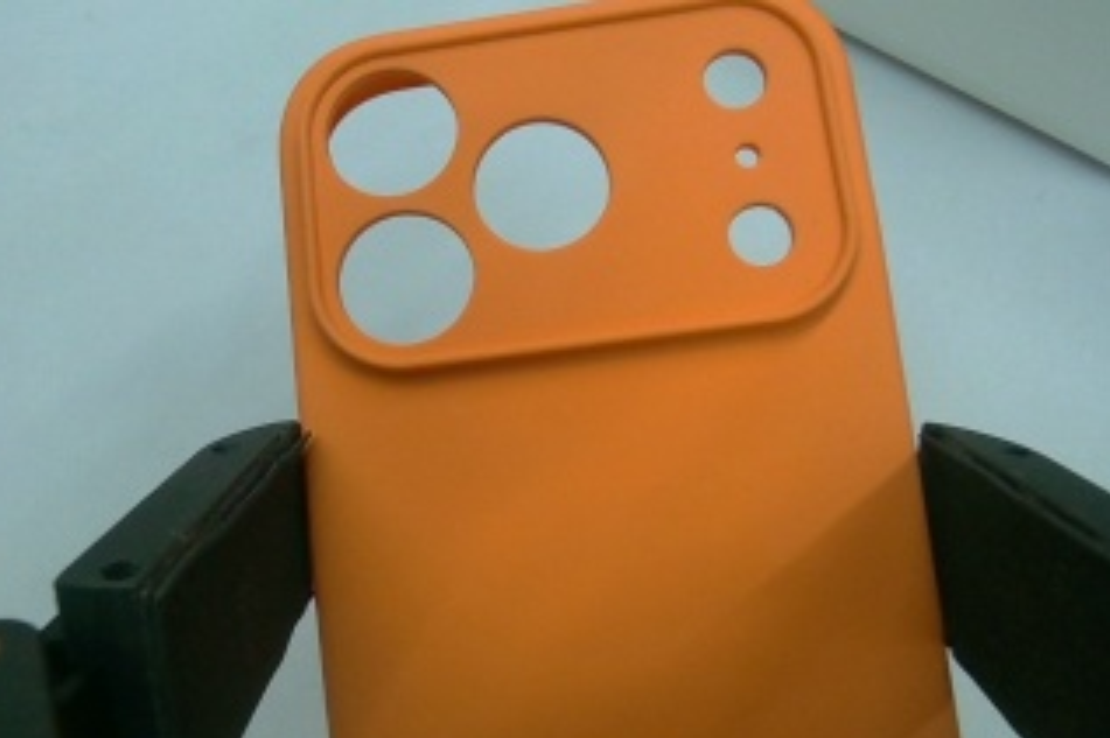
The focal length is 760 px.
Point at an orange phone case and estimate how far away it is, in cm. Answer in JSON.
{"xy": [632, 634], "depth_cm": 8.4}
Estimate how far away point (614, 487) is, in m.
0.084
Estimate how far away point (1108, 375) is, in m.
0.209
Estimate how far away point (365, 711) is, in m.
0.087
